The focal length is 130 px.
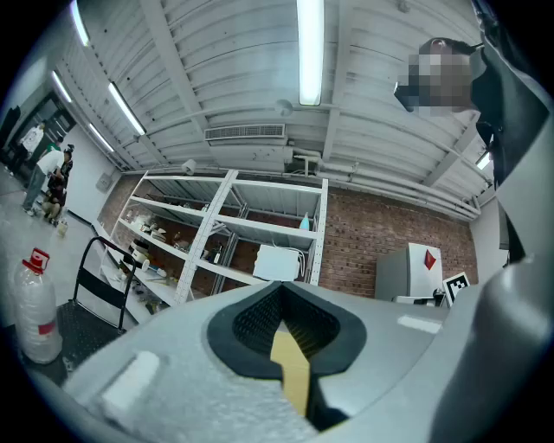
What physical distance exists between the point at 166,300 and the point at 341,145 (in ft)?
8.788

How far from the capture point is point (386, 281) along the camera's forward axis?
1.035 meters

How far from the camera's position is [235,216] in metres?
1.802

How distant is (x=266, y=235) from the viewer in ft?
3.986

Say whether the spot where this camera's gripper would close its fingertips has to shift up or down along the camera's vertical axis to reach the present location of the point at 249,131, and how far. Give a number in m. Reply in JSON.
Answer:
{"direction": "up", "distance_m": 1.161}

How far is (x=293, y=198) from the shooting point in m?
1.335

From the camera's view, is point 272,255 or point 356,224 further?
point 356,224

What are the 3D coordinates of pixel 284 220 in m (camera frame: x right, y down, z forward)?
(0.084, 0.029, 1.724)

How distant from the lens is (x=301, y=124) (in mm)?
1492

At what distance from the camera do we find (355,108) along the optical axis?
1.088 metres

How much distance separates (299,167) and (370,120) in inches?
45.88

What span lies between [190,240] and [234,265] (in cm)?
83.3

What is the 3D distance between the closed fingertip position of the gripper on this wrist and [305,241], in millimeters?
1072

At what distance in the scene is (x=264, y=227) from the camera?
1018 millimetres

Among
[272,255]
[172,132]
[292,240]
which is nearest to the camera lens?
[272,255]

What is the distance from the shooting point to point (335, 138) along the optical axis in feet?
5.030

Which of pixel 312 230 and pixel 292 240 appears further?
pixel 312 230

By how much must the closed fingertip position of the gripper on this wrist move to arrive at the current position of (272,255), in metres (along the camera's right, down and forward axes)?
(-0.050, 0.223, 0.824)

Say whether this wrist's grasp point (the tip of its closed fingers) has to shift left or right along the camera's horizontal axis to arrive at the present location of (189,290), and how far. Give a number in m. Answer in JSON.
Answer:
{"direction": "left", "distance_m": 0.717}

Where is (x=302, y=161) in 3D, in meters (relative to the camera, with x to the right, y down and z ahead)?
(0.353, -0.818, 1.782)

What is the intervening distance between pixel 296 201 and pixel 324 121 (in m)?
1.108

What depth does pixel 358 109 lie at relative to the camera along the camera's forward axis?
3.550 ft

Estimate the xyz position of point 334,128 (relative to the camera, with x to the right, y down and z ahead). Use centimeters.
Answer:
(66.2, -105.2, 129.0)

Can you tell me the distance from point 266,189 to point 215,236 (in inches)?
40.37

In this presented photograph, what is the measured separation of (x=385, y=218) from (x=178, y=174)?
4184 mm

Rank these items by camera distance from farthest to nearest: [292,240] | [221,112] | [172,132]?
1. [172,132]
2. [221,112]
3. [292,240]
